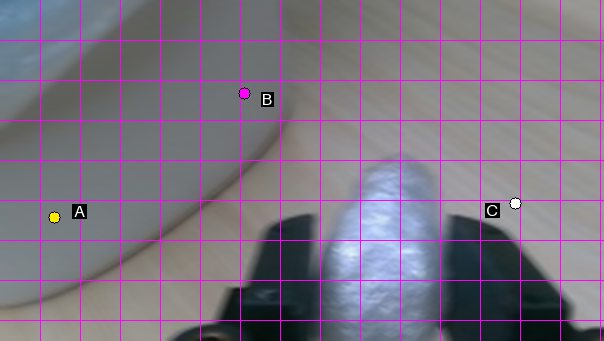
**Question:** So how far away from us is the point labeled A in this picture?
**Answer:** about 178 mm

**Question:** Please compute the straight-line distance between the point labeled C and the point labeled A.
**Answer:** about 165 mm

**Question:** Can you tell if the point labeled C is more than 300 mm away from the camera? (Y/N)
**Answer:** N

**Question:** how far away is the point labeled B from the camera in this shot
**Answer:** about 209 mm

